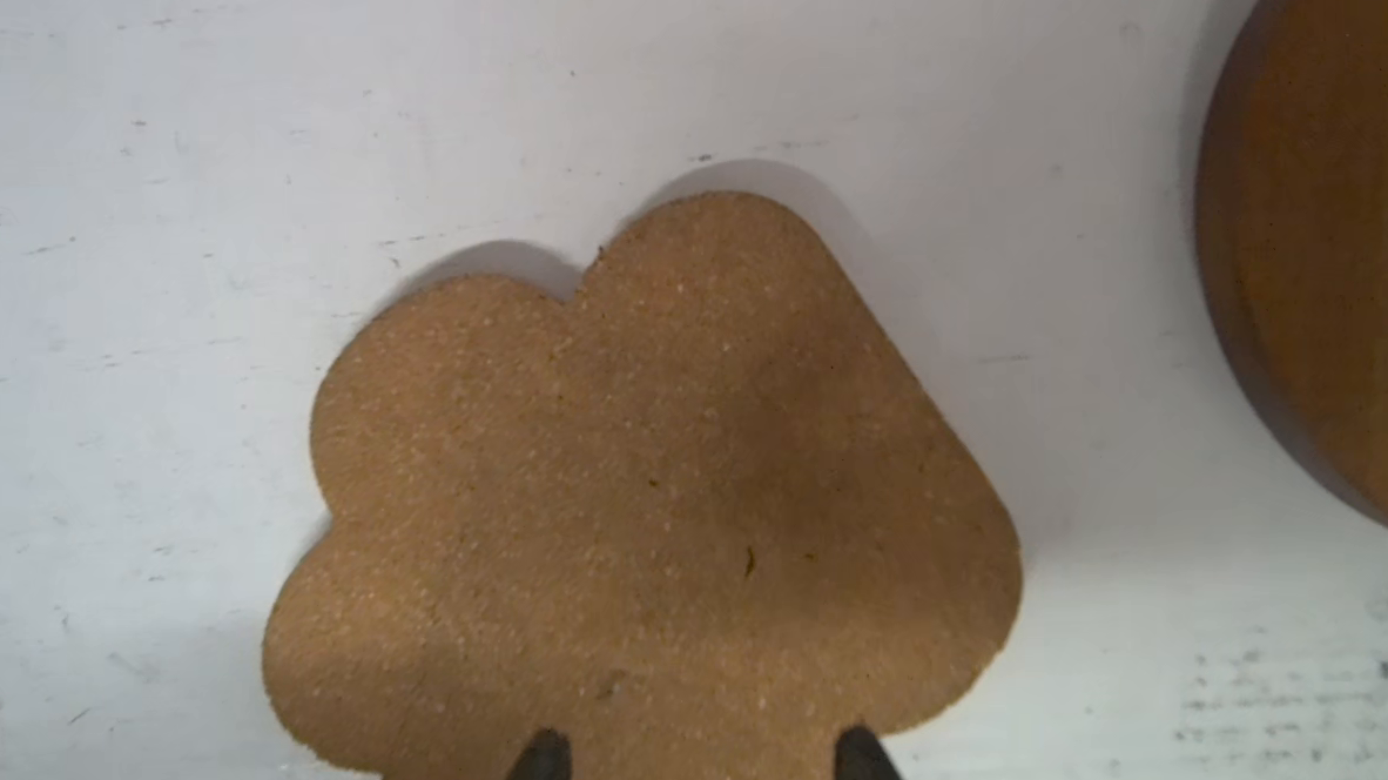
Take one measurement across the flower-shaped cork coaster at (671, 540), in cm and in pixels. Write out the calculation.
True size ≈ 11.4 cm
Opposite edges: (366, 769), (925, 396)
Size in the image = √((925 − 366)² + (769 − 396)²) = 672 px
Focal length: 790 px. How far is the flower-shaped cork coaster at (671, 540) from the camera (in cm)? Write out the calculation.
Distance from the camera = focal length × true size ÷ size in the image = 790 × 11.4 ÷ 672 = 13.4 cm
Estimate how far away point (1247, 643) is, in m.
0.13
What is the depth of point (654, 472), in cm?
13.4
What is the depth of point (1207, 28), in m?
0.13
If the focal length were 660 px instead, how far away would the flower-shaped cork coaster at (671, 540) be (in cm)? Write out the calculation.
Distance from the camera = focal length × true size ÷ size in the image = 660 × 11.4 ÷ 672 = 11.2 cm
